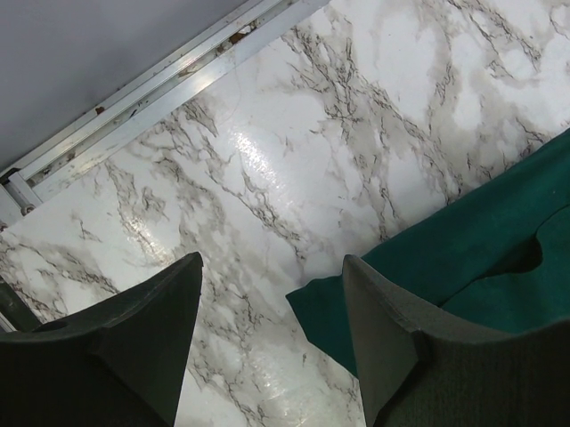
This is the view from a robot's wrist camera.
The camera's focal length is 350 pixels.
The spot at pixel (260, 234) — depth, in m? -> 0.330
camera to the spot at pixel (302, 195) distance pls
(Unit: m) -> 0.332
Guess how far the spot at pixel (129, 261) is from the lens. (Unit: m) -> 0.317
